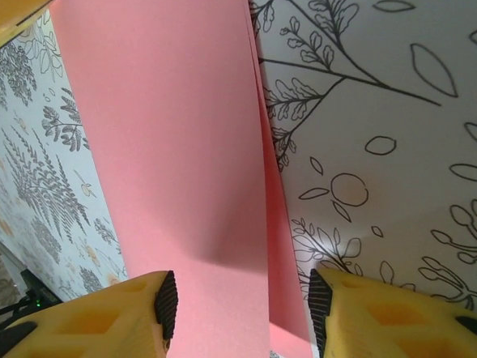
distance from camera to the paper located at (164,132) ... 0.112 metres
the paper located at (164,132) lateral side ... left
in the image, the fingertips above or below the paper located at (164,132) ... below
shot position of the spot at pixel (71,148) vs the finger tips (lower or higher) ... higher
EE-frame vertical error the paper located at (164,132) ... up 0.034 metres
